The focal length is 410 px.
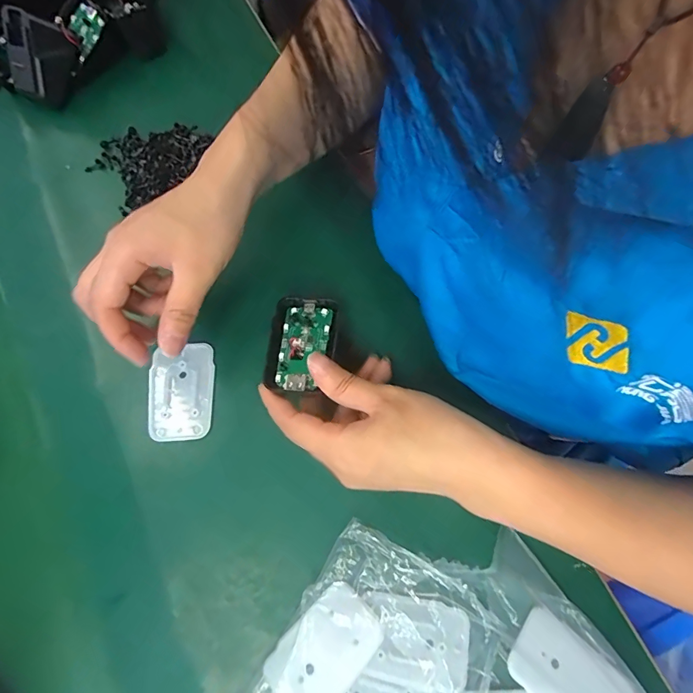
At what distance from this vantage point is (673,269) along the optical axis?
135mm

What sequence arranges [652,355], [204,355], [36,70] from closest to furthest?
[652,355] < [204,355] < [36,70]

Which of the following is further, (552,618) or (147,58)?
(147,58)

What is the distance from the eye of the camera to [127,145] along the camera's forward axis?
0.363m

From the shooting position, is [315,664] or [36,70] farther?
[36,70]

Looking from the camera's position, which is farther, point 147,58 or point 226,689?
point 147,58

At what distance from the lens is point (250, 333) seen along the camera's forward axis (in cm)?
31.8

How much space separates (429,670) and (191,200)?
30.6cm

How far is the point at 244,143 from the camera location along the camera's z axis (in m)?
0.252

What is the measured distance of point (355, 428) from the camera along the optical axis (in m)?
0.224

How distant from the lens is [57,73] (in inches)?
14.29

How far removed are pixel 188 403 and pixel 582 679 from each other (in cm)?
29.7

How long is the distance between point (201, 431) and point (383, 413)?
14.2 cm

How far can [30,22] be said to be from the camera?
0.339m

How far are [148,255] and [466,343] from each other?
190mm

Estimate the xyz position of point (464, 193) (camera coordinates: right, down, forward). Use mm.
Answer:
(55, -72, 195)

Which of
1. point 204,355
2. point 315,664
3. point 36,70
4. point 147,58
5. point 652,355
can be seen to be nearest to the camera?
point 652,355

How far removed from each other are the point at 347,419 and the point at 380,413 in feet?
0.184

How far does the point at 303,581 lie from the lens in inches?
10.20

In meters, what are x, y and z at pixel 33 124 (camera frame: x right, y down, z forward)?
(-0.289, -0.205, 0.382)

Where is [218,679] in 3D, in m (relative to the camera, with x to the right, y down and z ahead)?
(-0.077, 0.198, 0.247)

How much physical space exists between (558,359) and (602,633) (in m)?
0.190

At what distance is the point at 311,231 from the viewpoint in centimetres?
33.4
